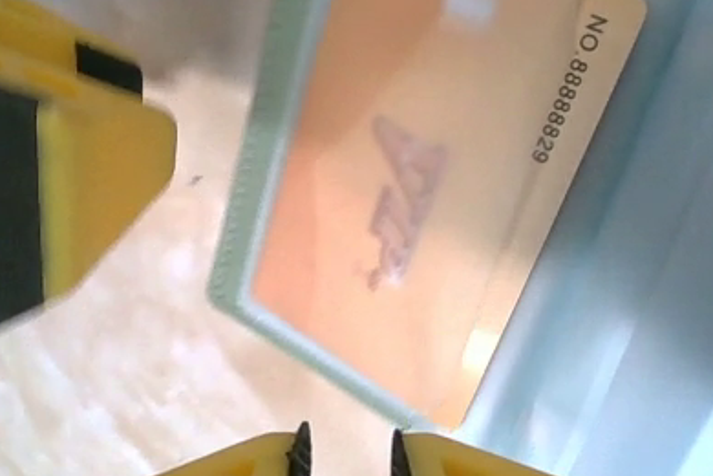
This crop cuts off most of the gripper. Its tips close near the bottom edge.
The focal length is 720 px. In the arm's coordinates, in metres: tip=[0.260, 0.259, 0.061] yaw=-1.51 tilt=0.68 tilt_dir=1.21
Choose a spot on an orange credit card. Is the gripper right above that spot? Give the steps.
Orange credit card: pixel (468, 61)
Where the gripper would land: (517, 339)
Offset right in the picture ≈ -0.011 m
Offset up in the picture ≈ 0.052 m
Picture right, in the arm's axes = (cos(yaw), sin(yaw)) = (cos(-1.51), sin(-1.51)) = (0.061, -0.998)
Picture up, in the arm's axes = (-sin(yaw), cos(yaw)) = (0.998, 0.061)
Move = offset right * picture right + offset up * picture up = -0.011 * (0.061, -0.998) + 0.052 * (0.998, 0.061) = (0.051, 0.014) m
Target = tip + move = (0.260, 0.259) + (0.051, 0.014) = (0.311, 0.273) m
Length of the move = sqrt(0.051^2 + 0.014^2) = 0.053 m
Lined up (within 0.02 m)? 0.053 >= 0.02, so no
